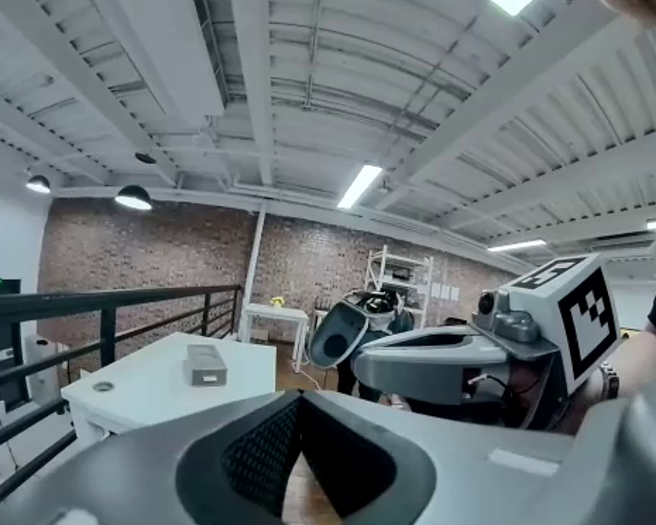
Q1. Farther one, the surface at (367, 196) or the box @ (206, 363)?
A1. The surface at (367, 196), by depth.

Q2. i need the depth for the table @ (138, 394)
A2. 37 centimeters, roughly.

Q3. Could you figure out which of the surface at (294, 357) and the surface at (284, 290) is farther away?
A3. I think the surface at (284, 290).

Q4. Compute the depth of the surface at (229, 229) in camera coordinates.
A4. The camera is 348 centimeters from the surface at (229, 229).

